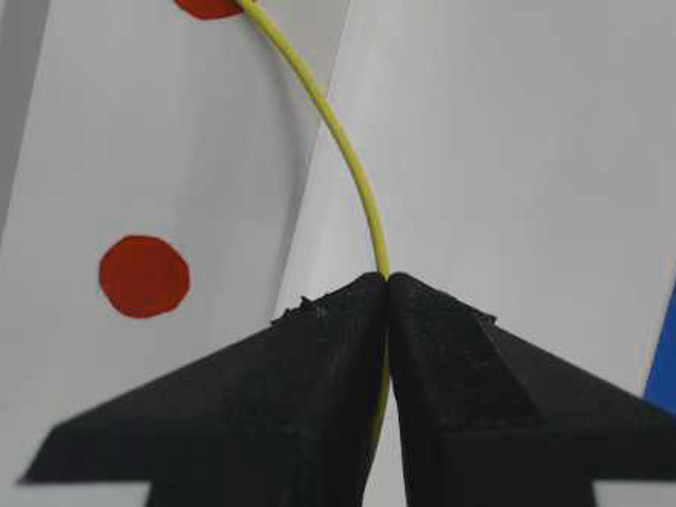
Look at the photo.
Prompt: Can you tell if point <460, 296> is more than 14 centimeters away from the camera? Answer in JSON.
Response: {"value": true}

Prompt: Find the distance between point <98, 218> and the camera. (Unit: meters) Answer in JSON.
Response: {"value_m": 0.187}

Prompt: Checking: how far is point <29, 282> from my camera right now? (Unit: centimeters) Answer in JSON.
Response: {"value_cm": 18.9}

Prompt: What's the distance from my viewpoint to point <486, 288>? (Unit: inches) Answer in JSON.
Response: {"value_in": 8.3}

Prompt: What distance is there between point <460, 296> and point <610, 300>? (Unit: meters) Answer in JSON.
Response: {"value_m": 0.034}

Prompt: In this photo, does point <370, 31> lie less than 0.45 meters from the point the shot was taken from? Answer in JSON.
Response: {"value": true}

